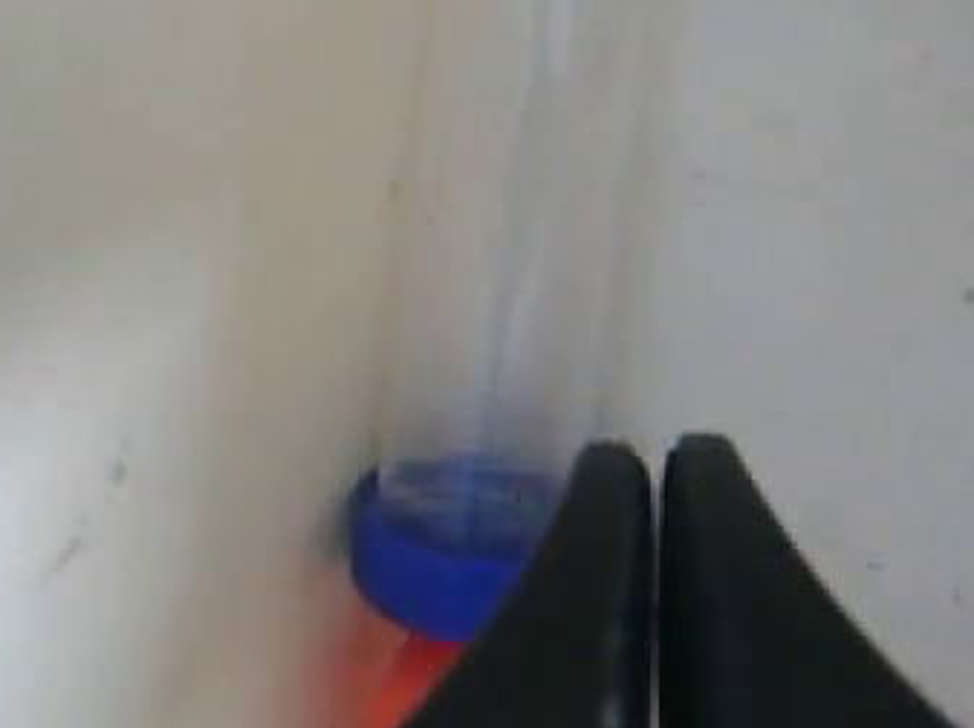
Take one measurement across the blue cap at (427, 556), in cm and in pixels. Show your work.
True size ~ 2.5 cm
Edges: (398, 621), (473, 459)
Size in pixels = sqrt((473 - 398)**2 + (621 - 459)**2) = 179 px
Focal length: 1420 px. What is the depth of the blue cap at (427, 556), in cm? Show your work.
Distance from the camera = focal length * true size / size in pixels = 1420 * 2.5 / 179 = 19.8 cm
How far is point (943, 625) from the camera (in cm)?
20.2
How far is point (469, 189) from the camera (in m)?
0.208
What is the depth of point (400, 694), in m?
0.223
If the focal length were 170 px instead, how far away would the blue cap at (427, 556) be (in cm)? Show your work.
Distance from the camera = focal length * true size / size in pixels = 170 * 2.5 / 179 = 2.4 cm
